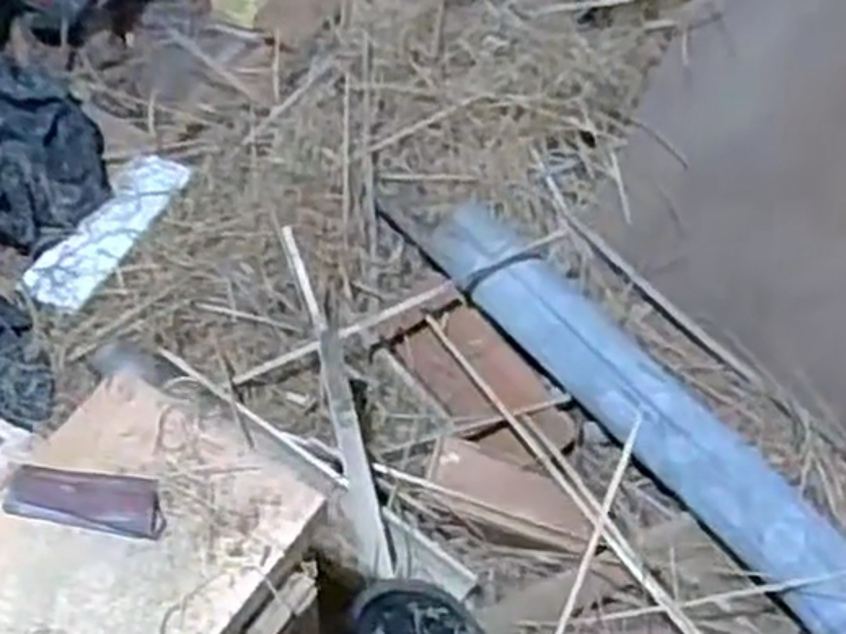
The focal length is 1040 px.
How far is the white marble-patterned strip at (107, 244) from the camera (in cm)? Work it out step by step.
Edges: (170, 160), (40, 304)
Real size ≈ 21.9 cm
Size in pixels = √((170 − 40)² + (304 − 160)²) = 194 px
Distance from the camera = focal length × real size ÷ size in pixels = 1040 × 21.9 ÷ 194 = 117.4 cm
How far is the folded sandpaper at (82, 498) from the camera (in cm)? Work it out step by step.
Edges: (6, 486), (161, 512)
Real size ≈ 10.9 cm
Size in pixels = √((161 − 6)² + (512 − 486)²) = 157 px
Distance from the camera = focal length × real size ÷ size in pixels = 1040 × 10.9 ÷ 157 = 72.2 cm
